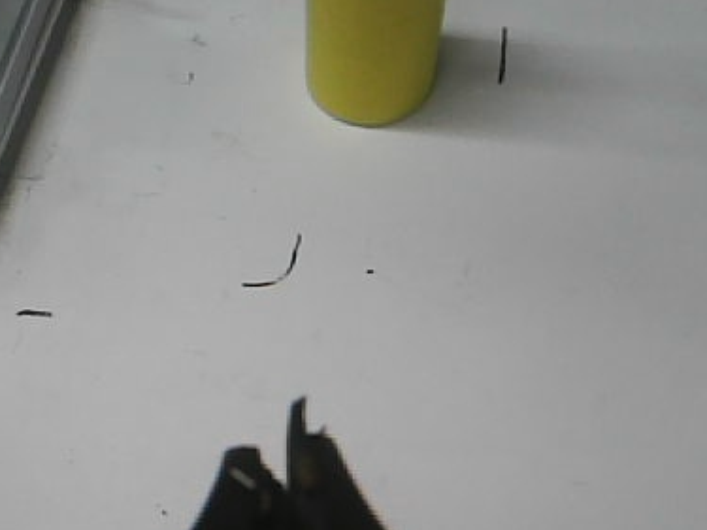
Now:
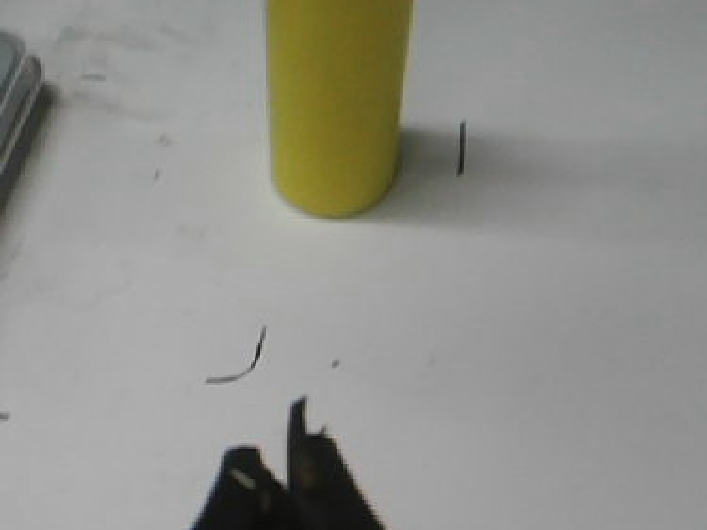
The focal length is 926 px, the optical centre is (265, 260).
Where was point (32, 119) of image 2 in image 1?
[63, 17]
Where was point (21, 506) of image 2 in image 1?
[64, 403]
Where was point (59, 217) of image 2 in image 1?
[93, 119]
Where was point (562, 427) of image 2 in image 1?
[591, 338]
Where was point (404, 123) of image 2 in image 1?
[445, 30]
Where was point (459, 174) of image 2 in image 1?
[499, 82]
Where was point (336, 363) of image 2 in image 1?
[370, 271]
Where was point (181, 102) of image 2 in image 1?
[215, 1]
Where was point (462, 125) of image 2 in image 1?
[504, 31]
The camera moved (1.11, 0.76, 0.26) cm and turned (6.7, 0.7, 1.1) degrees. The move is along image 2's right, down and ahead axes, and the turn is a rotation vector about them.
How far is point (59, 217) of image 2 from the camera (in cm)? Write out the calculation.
In image 1: (93, 119)
Lens distortion: small
Without the rotation = (93, 119) rotated by (-6.7, -0.7, -1.1) degrees = (82, 232)
Disparity in x = 82 - 59 = 23 px
Pixels from centre = 82 - 265 = -183 px
Depth = (focal length * move right - pixels from centre * move ahead) / disparity = (926 * 1.11 - (-183) * 0.26) / 23 = (1027.86 - (-47.58)) / 23 = 1075.44 / 23 = 46.8 cm
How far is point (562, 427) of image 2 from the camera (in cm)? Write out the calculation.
In image 1: (591, 338)
Lens distortion: small
Without the rotation = (591, 338) rotated by (-6.7, -0.7, -1.1) degrees = (586, 442)
Disparity in x = 586 - 562 = 24 px
Pixels from centre = 586 - 265 = 321 px
Depth = (focal length * move right - pixels from centre * move ahead) / disparity = (926 * 1.11 - 321 * 0.26) / 24 = (1027.86 - 83.46) / 24 = 944.4 / 24 = 39.4 cm
